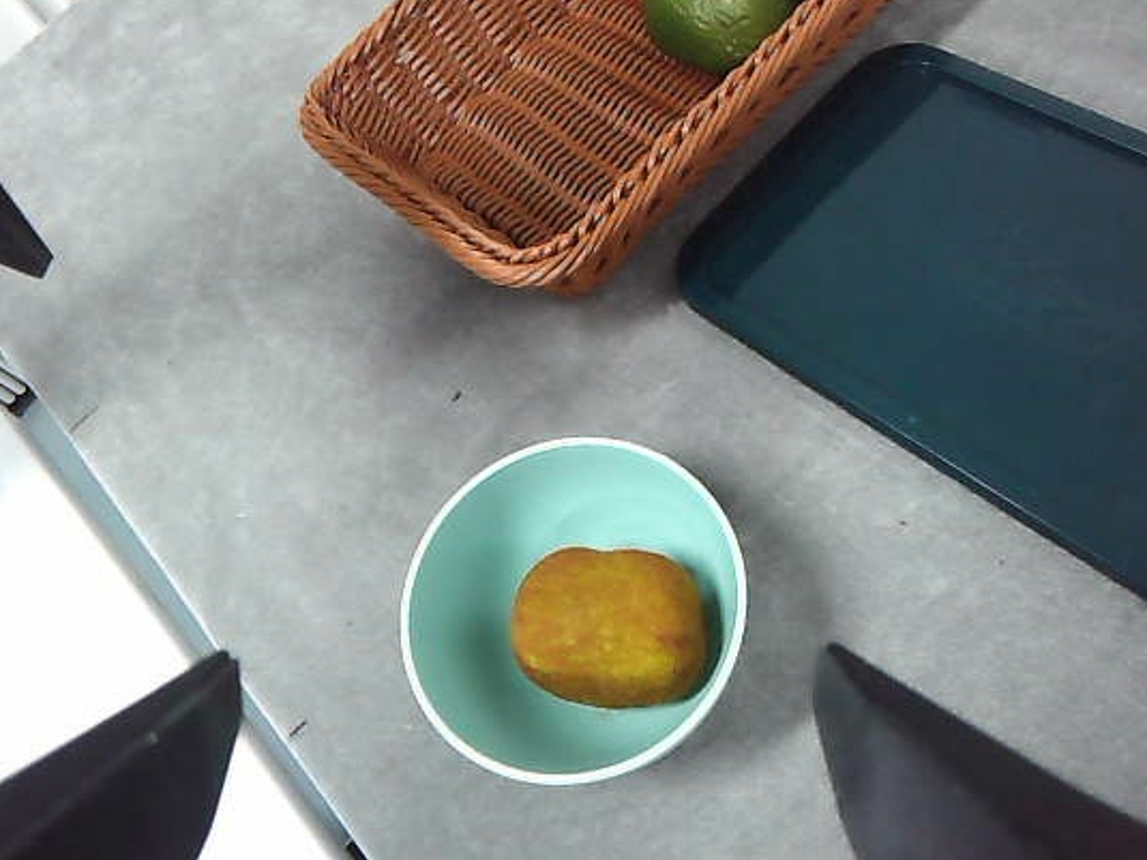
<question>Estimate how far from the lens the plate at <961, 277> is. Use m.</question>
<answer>0.387 m</answer>
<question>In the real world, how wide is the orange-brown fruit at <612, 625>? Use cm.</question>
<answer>7.0 cm</answer>
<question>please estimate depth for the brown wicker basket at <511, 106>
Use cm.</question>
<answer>50.2 cm</answer>
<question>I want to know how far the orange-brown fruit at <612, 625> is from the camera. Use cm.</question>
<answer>32.5 cm</answer>
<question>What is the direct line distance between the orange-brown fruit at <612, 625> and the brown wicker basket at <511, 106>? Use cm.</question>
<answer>29.8 cm</answer>
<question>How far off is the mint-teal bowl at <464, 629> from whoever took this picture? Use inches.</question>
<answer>14.3 in</answer>
